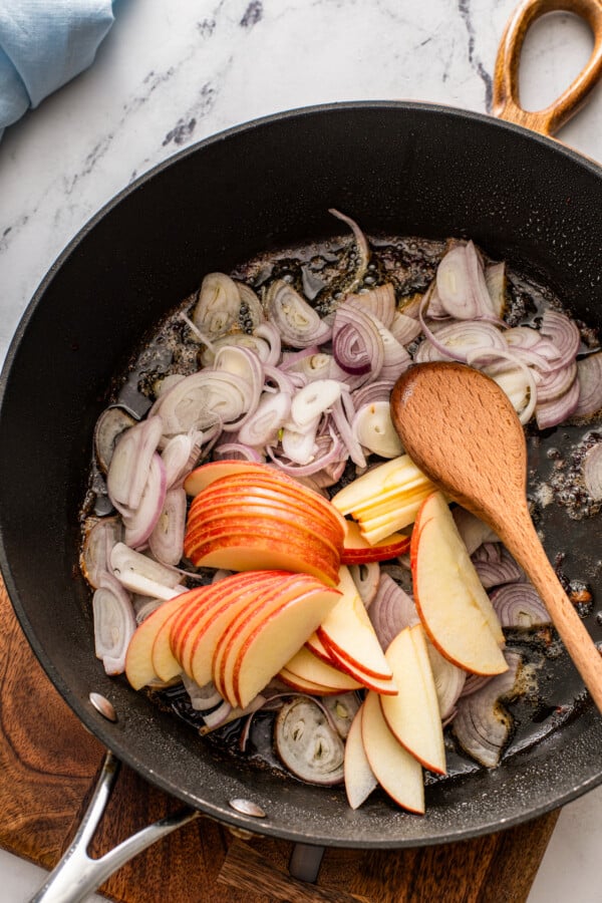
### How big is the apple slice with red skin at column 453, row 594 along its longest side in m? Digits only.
0.064

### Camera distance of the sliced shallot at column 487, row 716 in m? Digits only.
0.461

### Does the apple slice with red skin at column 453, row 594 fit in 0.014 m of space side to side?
nope

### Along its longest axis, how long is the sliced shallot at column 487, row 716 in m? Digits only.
0.041

